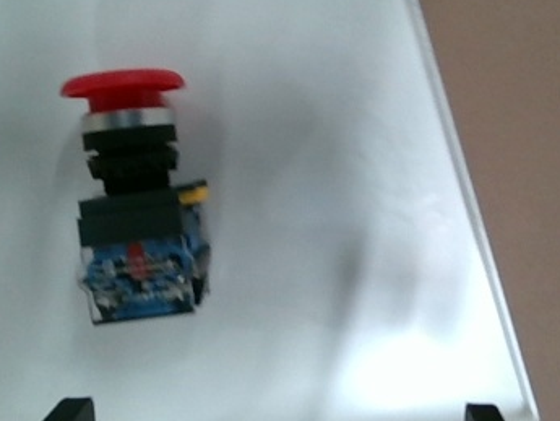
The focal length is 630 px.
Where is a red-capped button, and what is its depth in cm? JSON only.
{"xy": [112, 90], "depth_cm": 20.0}
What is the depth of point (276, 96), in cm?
22.8
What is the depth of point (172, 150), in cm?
20.8
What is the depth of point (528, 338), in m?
0.354
